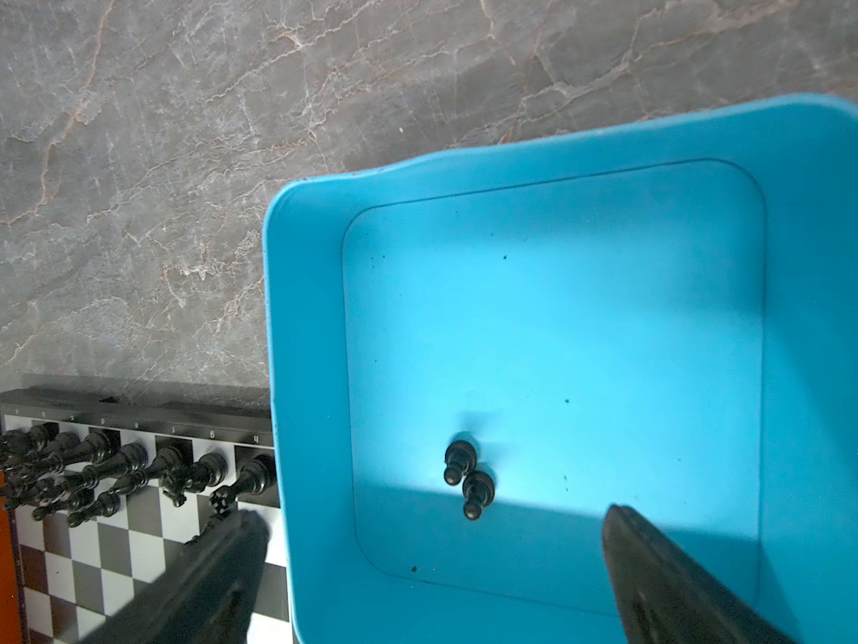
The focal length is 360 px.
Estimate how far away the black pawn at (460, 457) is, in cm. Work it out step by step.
Physical span ≈ 1.9 cm
Endpoints: (460, 482), (461, 440)
Span in pixels = √((461 − 460)² + (482 − 440)²) = 42 px
Distance from the camera = focal length × physical span ÷ span in pixels = 360 × 1.9 ÷ 42 = 16.3 cm
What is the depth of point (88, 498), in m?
0.250
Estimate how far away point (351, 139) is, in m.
0.189
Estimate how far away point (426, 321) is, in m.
0.181
